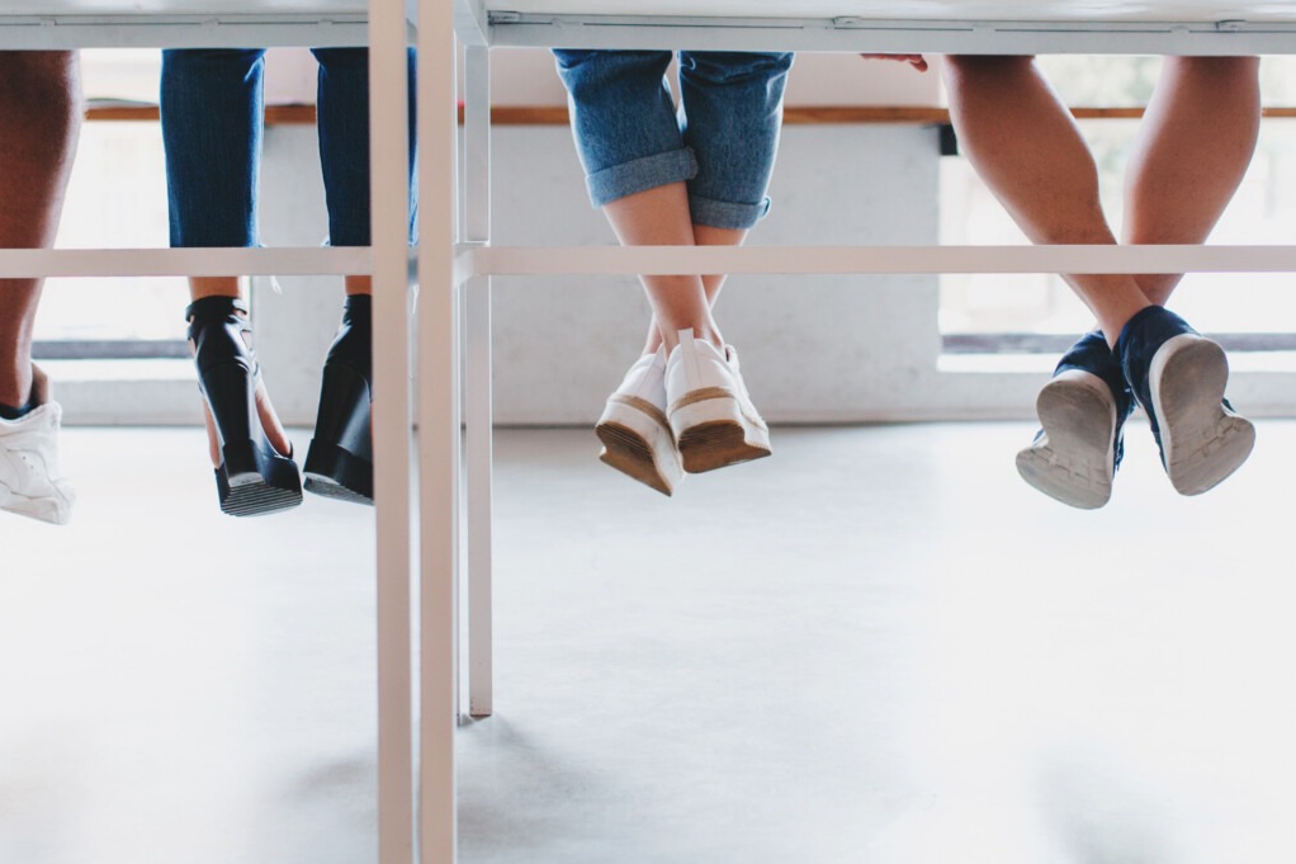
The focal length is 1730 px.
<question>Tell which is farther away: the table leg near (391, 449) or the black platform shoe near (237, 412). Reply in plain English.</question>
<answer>Depth comparison of the table leg near (391, 449) and the black platform shoe near (237, 412): the farther is the black platform shoe.</answer>
